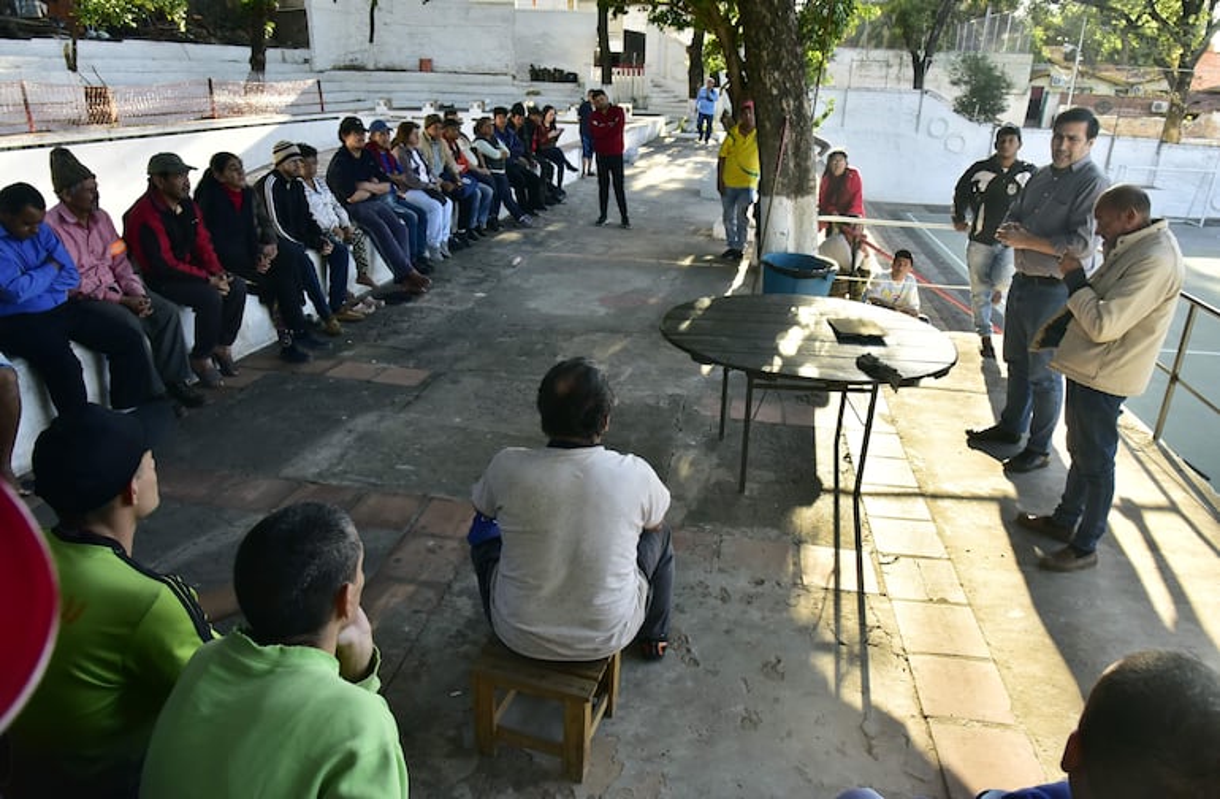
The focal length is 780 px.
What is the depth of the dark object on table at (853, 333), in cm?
372.8
